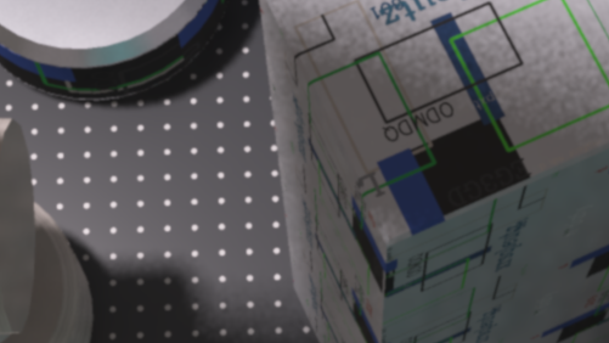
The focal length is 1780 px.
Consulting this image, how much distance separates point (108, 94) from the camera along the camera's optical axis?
54.7 centimetres

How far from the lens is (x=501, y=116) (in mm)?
319

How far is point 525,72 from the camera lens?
1.057 ft

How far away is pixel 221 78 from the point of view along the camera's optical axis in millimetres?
556

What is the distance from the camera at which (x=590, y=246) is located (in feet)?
1.258

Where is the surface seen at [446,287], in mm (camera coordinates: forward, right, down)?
(360, 29, 24)

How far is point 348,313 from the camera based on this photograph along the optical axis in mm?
418

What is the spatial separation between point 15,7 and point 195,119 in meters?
0.066

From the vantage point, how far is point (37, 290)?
0.499 metres

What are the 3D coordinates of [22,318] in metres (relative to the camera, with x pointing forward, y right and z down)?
(0.446, -0.071, 0.037)

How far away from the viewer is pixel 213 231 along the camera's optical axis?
1.771 feet

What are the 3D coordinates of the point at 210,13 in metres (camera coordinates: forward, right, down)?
(0.542, -0.029, -0.048)

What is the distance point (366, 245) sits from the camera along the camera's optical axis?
13.29 inches
